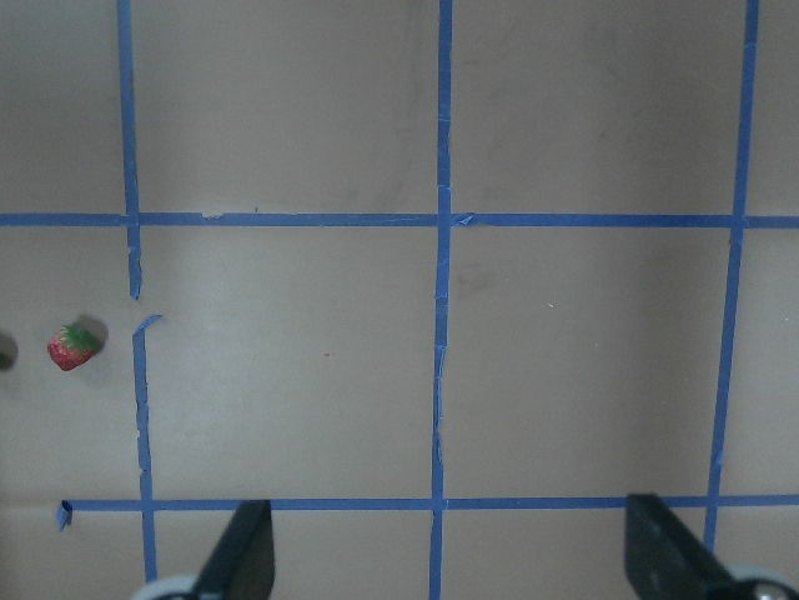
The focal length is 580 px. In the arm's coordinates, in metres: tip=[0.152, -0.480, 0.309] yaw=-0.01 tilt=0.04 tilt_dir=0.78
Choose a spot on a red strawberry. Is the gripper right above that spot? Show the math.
Red strawberry: at (73, 344)
Where the gripper would land: (409, 344)
Error right in the picture ≈ -0.257 m
Error up in the picture ≈ 0.010 m
Picture right, in the arm's axes = (cos(yaw), sin(yaw)) = (cos(-0.01), sin(-0.01)) = (1.000, -0.010)
Picture up, in the arm's axes = (-sin(yaw), cos(yaw)) = (0.010, 1.000)
Move = error right × picture right + error up × picture up = -0.257 × (1.000, -0.010) + 0.010 × (0.010, 1.000) = (-0.257, 0.013) m
Target = tip + move = (0.152, -0.480) + (-0.257, 0.013) = (-0.105, -0.467) m
Length of the move = √((-0.257)² + 0.013²) = 0.257 m
Lined up (within 0.02 m)? 0.257 ≥ 0.02, so no
